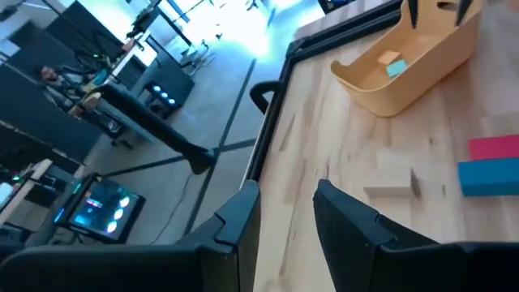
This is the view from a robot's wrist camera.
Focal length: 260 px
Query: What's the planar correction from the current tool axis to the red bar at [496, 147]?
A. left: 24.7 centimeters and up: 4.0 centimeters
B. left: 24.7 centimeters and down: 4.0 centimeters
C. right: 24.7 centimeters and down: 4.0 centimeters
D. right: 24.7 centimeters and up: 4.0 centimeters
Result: C
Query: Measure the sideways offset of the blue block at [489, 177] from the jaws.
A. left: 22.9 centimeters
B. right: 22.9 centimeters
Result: B
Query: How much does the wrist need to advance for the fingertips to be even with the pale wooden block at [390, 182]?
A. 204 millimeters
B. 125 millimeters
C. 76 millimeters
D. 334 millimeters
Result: A
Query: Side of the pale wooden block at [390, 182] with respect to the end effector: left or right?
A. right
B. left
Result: A
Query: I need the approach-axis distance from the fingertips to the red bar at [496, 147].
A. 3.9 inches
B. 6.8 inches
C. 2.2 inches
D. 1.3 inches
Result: B
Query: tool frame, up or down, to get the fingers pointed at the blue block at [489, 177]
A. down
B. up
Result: A
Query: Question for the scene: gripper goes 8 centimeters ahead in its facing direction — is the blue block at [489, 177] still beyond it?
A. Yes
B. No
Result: A
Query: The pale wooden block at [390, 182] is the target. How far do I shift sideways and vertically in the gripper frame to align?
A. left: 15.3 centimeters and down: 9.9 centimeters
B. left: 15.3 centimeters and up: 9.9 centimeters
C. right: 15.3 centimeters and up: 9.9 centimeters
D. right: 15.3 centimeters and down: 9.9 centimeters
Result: D
